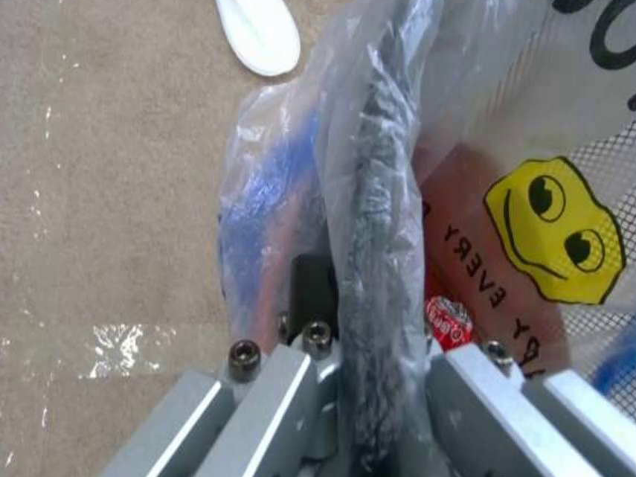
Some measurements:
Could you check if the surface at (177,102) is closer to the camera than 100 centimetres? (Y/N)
Y
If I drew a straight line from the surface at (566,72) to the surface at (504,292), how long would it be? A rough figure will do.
around 11 centimetres
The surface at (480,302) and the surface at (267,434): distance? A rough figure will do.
around 21 centimetres
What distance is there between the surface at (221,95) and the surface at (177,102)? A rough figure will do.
around 6 centimetres
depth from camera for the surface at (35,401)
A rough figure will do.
around 35 centimetres
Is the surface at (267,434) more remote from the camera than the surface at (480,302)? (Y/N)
N
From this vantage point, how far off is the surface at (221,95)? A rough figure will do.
around 51 centimetres
